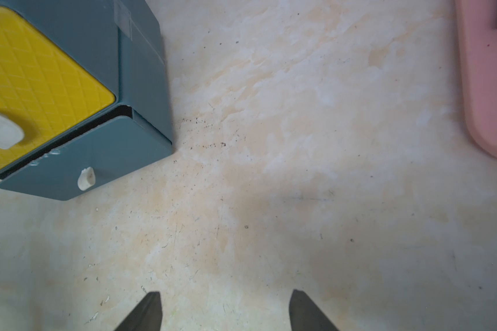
To face the bottom drawer located at <84, 163> head-on, the hand should translate 15 cm left and 1 cm up.
Ignoring sideways offset, the bottom drawer located at <84, 163> is ahead of the fingertips along the gripper's pointing direction by 13 cm.
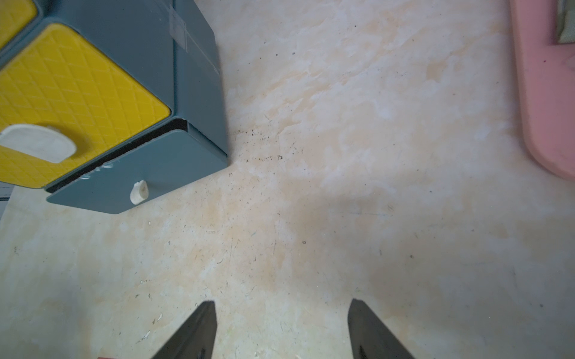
To face the bottom drawer located at <139, 167> head-on, the hand should translate 14 cm left and 2 cm up.
Ignoring sideways offset, the small white knob located at <138, 192> is ahead of the fingertips along the gripper's pointing direction by 12 cm.
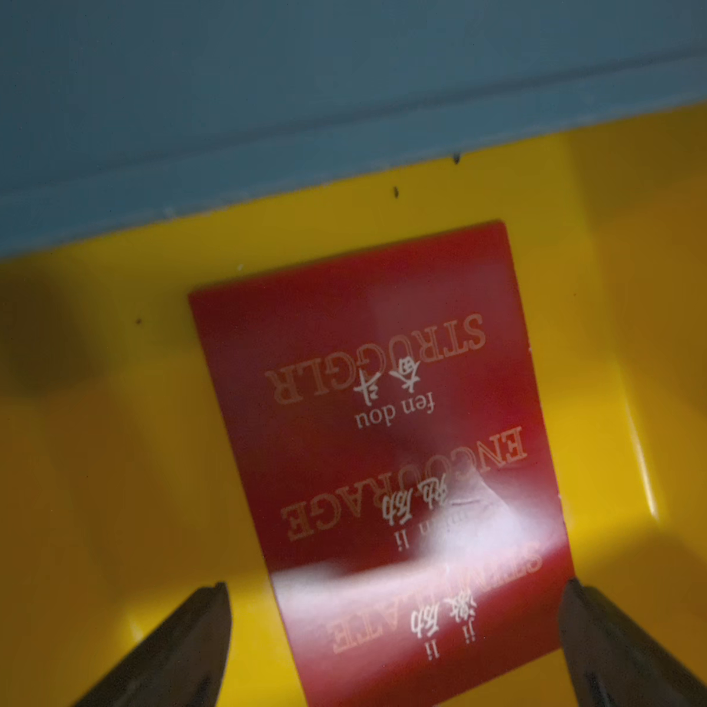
Ignoring sideways offset, the postcards located at <374, 397> are ahead of the fingertips along the gripper's pointing direction by 4 cm.
